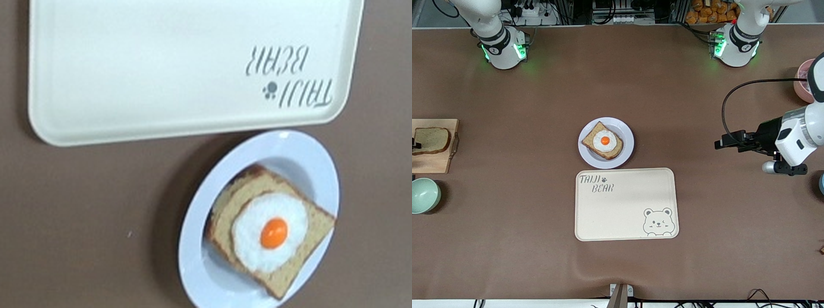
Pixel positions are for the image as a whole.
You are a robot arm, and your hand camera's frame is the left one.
Tell me by how much point [377, 106] is farther from the camera than point [203, 233]. No need to be exact.
11 centimetres
What depth would a depth sensor at the camera report for the plate located at [206, 271]? No need to be exact.
60 centimetres
What's the depth of point [156, 80] in this frame? No need to be exact.
53 centimetres
Compare the depth of point [223, 252] and point [17, 30]. Which is farther?
Point [223, 252]
